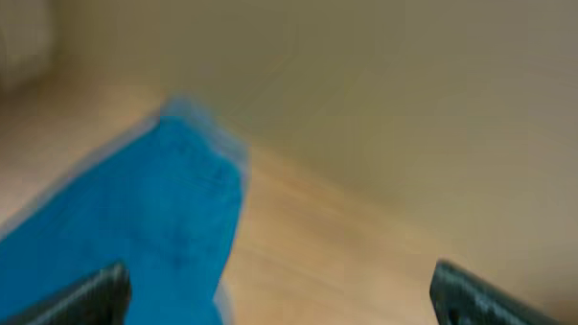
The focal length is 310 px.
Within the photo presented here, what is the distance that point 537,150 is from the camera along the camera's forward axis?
488 mm

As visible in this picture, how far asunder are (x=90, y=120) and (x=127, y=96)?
0.085 meters

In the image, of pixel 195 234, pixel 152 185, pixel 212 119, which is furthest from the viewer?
pixel 212 119

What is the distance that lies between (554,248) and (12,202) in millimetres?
942

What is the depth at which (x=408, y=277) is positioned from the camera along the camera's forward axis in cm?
65.4

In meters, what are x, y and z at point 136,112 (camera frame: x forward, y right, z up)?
(0.647, -0.321, 0.105)

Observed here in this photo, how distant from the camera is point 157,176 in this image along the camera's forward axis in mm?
552

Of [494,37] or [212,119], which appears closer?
[494,37]

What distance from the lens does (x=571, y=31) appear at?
38.1 cm

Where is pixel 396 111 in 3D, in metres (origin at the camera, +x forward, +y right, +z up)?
(0.506, 0.173, 0.082)

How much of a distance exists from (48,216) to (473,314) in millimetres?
544

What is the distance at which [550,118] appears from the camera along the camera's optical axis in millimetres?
453

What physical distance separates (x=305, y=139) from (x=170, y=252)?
303 millimetres

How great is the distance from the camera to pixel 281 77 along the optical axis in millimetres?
518

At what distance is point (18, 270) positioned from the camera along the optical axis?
383 mm

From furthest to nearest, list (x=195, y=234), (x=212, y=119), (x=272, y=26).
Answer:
1. (x=212, y=119)
2. (x=195, y=234)
3. (x=272, y=26)

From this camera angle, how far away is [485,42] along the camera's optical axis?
41.2 cm

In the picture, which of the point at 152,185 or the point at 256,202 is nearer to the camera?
the point at 152,185

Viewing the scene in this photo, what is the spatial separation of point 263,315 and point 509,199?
18.75 inches

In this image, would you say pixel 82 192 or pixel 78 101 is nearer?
pixel 82 192

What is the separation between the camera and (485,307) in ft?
0.232

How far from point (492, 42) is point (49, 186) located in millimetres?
678

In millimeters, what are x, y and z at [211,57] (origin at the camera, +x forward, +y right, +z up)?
(527, -132, 179)
